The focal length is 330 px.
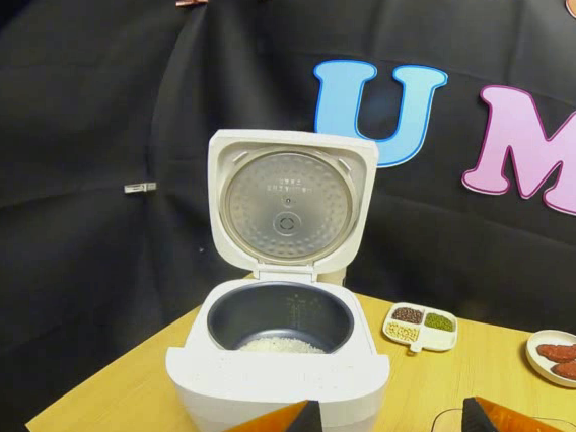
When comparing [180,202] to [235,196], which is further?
[180,202]

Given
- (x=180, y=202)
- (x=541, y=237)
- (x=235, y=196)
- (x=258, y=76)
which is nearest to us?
(x=235, y=196)

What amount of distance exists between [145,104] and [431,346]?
106.0 centimetres

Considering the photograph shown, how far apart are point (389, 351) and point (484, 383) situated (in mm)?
195

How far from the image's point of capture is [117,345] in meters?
0.92

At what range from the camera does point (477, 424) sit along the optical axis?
0.293ft

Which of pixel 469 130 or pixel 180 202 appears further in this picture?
pixel 180 202

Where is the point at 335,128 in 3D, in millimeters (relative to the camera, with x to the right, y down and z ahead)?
(105, -248, 776)

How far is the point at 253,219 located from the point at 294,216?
6.5 centimetres

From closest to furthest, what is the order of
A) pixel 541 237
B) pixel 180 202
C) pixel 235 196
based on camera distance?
pixel 235 196, pixel 541 237, pixel 180 202

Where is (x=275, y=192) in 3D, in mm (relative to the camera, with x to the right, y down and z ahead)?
(-20, -39, 474)

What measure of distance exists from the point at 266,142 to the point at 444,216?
0.48 m

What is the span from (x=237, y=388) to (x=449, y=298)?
0.65 m

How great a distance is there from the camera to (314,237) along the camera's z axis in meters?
0.50

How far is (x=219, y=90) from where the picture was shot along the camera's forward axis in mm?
870

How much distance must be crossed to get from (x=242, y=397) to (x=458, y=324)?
23.18 inches

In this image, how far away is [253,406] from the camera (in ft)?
0.79

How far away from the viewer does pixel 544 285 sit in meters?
0.58

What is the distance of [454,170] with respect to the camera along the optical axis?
66.5 cm

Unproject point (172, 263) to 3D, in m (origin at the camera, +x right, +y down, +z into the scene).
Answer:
(-0.388, 0.158, 1.018)

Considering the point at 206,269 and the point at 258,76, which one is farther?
the point at 206,269

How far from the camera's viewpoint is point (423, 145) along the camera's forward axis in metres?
0.69

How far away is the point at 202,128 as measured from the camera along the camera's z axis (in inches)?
36.20
